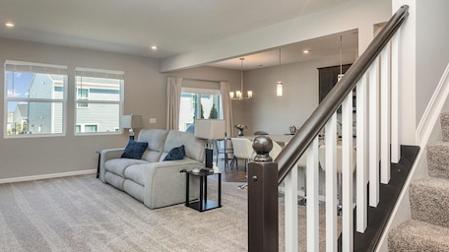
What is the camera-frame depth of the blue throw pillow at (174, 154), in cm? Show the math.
Edges: (163, 157), (185, 154)
Real size across the view ~ 31.8 cm
Size in pixels = sqrt((185 - 163)**2 + (157 - 154)**2) = 22 px
Focal length ~ 310 px
Depth = focal length * real size / size in pixels = 310 * 31.8 / 22 = 448.1 cm
